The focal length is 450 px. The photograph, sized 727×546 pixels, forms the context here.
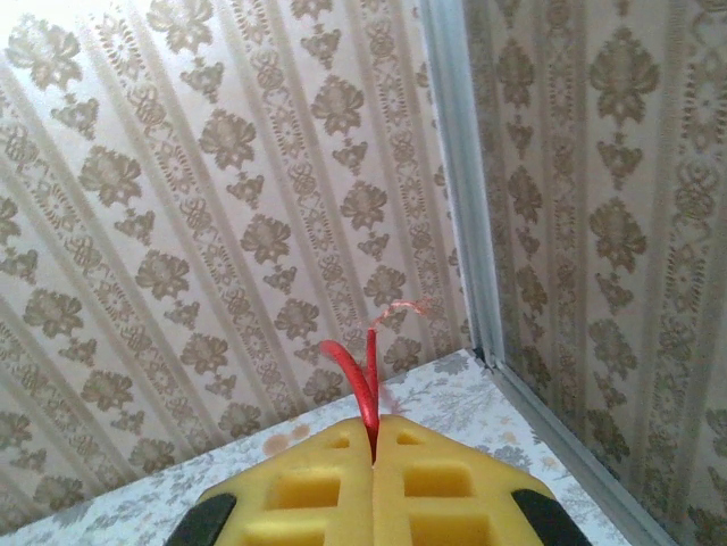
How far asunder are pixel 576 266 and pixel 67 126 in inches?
22.54

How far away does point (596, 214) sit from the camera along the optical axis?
16.35 inches

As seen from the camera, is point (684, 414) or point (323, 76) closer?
point (684, 414)

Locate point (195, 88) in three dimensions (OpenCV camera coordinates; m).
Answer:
(-0.194, -0.209, 0.499)

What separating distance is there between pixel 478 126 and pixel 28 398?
2.287ft

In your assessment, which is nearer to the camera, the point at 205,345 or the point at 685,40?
the point at 685,40

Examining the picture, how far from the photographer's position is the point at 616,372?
47.2 cm

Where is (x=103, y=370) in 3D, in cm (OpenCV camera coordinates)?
(-36.2, 13.4, 60.5)

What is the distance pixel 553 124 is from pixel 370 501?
44.3 centimetres

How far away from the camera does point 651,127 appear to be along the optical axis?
1.069ft

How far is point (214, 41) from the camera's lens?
485 millimetres

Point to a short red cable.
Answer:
(373, 370)

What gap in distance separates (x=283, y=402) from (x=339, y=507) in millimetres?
686

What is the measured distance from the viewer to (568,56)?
37.9cm

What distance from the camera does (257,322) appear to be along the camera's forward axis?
643 millimetres

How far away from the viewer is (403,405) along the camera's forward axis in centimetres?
67.5

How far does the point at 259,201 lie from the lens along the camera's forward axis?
0.573 metres
